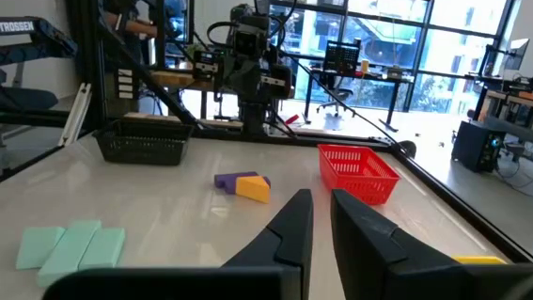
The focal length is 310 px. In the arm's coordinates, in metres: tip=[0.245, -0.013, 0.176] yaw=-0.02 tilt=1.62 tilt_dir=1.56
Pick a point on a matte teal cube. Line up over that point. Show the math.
Matte teal cube: at (101, 257)
Spot straight below the gripper: below the picture
Offset right in the picture ~ -0.189 m
Offset up in the picture ~ 0.160 m
Picture right, in the arm's axes = (cos(yaw), sin(yaw)) = (cos(-0.02), sin(-0.02)) = (1.000, -0.020)
Picture up, in the arm's axes = (-sin(yaw), cos(yaw)) = (0.020, 1.000)
Move = offset right * picture right + offset up * picture up = -0.189 * (1.000, -0.020) + 0.160 * (0.020, 1.000) = (-0.186, 0.164) m
New position = tip + move = (0.245, -0.013) + (-0.186, 0.164) = (0.059, 0.151) m
Distance to move = sqrt((-0.186)**2 + 0.164**2) = 0.248 m
Lined up before the move (within 0.02 m)? 0.248 >= 0.02, so no
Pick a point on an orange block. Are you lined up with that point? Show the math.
Orange block: at (251, 184)
Spot straight below the gripper: below the picture
Offset right in the picture ~ -0.066 m
Offset up in the picture ~ 0.344 m
Picture right, in the arm's axes = (cos(yaw), sin(yaw)) = (cos(-0.02), sin(-0.02)) = (1.000, -0.020)
Picture up, in the arm's axes = (-sin(yaw), cos(yaw)) = (0.020, 1.000)
Move = offset right * picture right + offset up * picture up = -0.066 * (1.000, -0.020) + 0.344 * (0.020, 1.000) = (-0.059, 0.345) m
New position = tip + move = (0.245, -0.013) + (-0.059, 0.345) = (0.186, 0.332) m
Distance to move = sqrt((-0.059)**2 + 0.345**2) = 0.350 m
Lined up (within 0.02 m)? 0.350 >= 0.02, so no
